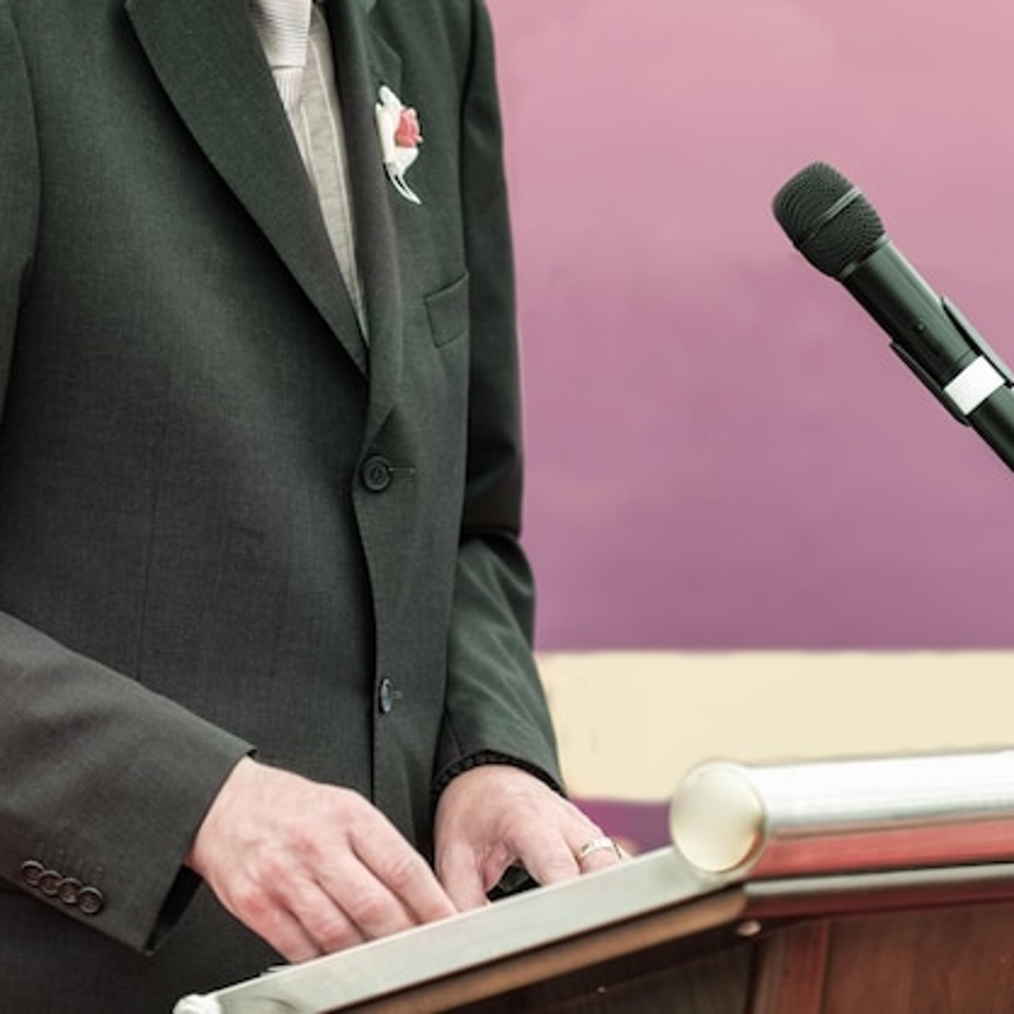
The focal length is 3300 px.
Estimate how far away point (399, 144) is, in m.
1.896
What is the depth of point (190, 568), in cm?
171.8
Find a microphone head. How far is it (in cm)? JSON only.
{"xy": [828, 219], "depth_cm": 183.4}
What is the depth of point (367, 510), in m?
1.773
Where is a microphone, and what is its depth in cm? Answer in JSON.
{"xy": [932, 338], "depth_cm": 182.6}
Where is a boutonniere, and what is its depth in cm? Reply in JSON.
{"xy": [399, 139], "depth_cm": 189.7}
